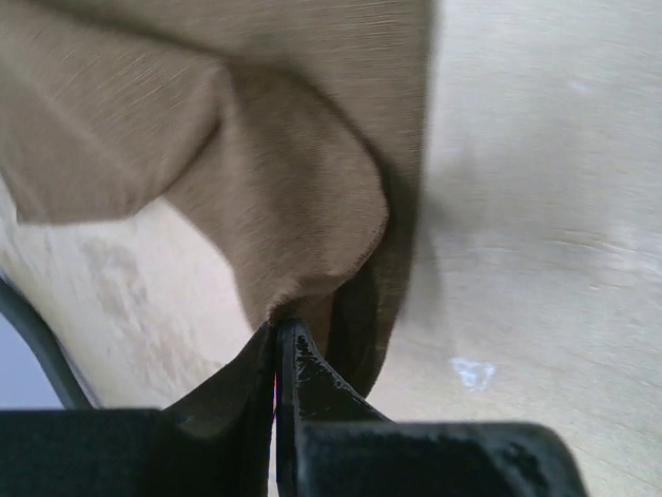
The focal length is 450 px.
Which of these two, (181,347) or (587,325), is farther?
(181,347)

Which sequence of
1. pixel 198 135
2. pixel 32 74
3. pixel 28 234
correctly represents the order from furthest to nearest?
1. pixel 28 234
2. pixel 32 74
3. pixel 198 135

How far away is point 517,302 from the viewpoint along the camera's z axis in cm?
16.4

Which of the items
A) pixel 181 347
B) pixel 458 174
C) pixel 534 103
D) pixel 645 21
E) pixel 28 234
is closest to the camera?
pixel 645 21

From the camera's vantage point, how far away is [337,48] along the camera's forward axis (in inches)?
6.38

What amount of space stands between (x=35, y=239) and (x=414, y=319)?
0.361 m

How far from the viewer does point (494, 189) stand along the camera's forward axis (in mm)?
152

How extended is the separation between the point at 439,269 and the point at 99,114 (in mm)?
187

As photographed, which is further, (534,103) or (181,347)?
(181,347)

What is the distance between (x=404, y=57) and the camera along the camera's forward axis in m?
0.151

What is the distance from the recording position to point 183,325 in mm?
302

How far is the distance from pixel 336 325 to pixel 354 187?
59mm

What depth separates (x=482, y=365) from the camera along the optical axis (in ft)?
0.600

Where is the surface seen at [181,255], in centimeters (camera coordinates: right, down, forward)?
(-9.1, 0.4, 27.0)

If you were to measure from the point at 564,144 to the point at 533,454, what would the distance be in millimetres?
124

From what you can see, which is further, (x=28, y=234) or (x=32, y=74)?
(x=28, y=234)

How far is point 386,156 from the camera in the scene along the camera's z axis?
169mm

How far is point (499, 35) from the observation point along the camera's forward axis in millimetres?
134

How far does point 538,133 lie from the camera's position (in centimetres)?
13.9

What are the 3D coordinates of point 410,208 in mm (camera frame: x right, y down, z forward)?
(29, -15, 172)

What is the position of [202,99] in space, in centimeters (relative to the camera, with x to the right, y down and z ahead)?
(-5.3, -6.1, 18.4)

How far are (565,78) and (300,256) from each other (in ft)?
0.341

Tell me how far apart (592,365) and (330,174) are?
0.114 metres
